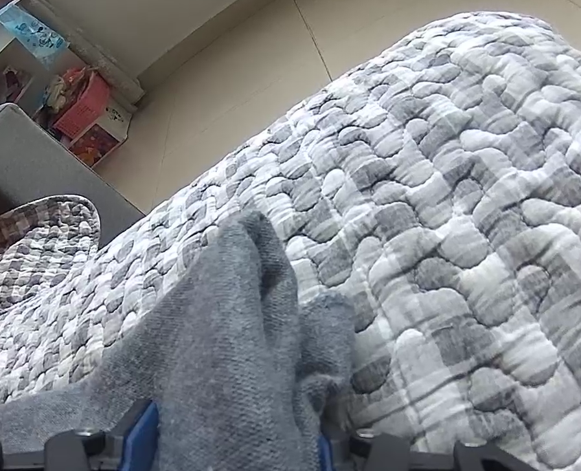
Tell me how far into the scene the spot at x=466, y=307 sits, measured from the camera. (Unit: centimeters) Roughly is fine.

15 cm

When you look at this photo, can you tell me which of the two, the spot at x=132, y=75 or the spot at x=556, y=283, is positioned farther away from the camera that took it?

The spot at x=132, y=75

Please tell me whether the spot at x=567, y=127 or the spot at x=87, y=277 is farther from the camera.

The spot at x=87, y=277

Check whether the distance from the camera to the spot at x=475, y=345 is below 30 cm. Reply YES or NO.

YES

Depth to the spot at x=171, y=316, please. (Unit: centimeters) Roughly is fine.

15 cm

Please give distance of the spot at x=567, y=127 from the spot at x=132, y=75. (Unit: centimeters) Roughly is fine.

210 cm

